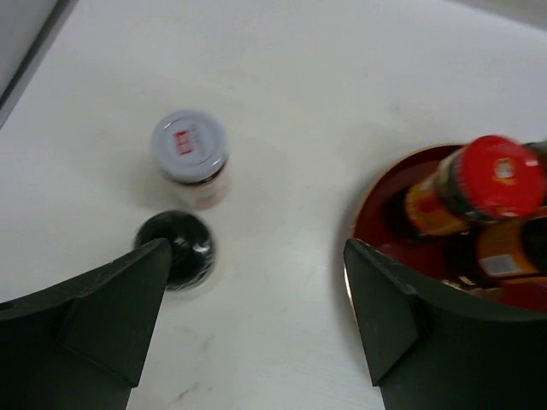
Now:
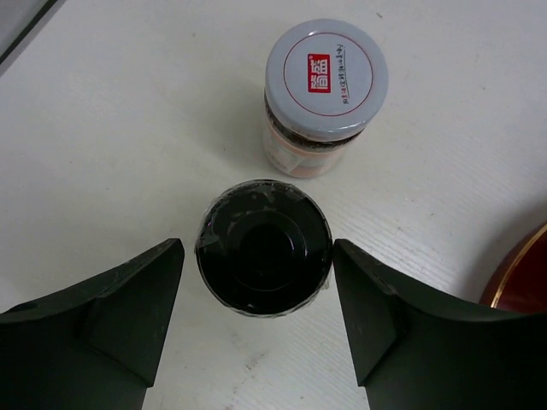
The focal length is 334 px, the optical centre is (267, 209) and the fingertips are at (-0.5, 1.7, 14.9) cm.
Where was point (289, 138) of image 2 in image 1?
[183, 185]
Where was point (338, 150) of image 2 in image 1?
[215, 183]
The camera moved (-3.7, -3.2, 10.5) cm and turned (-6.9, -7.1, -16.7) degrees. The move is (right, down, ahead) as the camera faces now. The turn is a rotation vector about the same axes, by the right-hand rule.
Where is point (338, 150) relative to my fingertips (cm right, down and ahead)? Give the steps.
In image 1: (215, 183)
Lens distortion: small
With the camera's turn undone = (215, 183) rotated by (6.9, 7.1, 16.7) degrees = (271, 135)
Parallax in x = 271 − 338 = -67 px
Pixels from centre = 271 − 267 = 4 px
Depth = (focal length × move right − pixels from centre × move ahead) / parallax = (334 × (-3.7) − 4 × 10.5) / (-67) = (-1235.8 − 42) / (-67) = -1277.8 / (-67) = 19.1 cm
Right of the camera = (x − centre x) × depth / focal length = (338 − 267) × 19.1 / 334 = 4.1 cm
Down from the camera = (y − centre y) × depth / focal length = (150 − 209) × 19.1 / 334 = -3.4 cm
Offset = (right, down, depth) − fingertips = (4.1, -3.4, 19.1) − (-0.5, 1.7, 14.9) = (4.6, -5.1, 4.2) cm
Is that point where the fingertips would close? no
